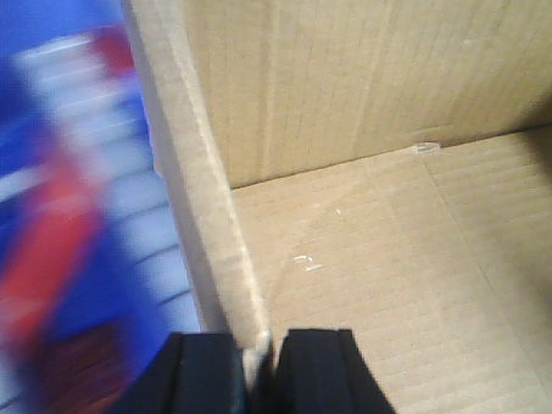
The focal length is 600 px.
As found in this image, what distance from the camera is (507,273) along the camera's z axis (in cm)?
33.1

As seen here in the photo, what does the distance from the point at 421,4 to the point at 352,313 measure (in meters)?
0.150

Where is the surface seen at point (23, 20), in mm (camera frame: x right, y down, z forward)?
(-196, -145, 458)

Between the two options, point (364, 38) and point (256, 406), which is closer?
point (256, 406)

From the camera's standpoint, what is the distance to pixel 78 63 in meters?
0.462

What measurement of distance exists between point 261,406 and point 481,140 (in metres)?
0.313

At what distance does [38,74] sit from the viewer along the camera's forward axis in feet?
1.491

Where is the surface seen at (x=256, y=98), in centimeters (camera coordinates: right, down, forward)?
(-1.0, -5.5, 30.0)

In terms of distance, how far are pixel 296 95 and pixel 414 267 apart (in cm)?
11.1

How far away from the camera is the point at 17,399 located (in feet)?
1.031

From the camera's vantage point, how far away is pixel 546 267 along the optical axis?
13.25 inches

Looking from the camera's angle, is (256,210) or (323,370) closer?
(323,370)

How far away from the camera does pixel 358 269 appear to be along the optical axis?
31.8 cm

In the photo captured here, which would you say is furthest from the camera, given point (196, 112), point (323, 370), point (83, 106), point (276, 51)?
point (83, 106)

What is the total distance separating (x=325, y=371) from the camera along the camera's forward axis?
0.096 metres

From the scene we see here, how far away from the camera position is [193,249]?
14.3 centimetres

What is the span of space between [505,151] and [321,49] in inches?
6.60

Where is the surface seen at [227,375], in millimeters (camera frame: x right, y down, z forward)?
(-8, 27, 95)

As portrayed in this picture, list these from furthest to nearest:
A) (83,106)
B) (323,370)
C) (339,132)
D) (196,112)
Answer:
(83,106) → (339,132) → (196,112) → (323,370)

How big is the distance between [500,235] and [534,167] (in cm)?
5.8

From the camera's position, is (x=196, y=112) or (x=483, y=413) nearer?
(x=196, y=112)

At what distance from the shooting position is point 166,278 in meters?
0.384
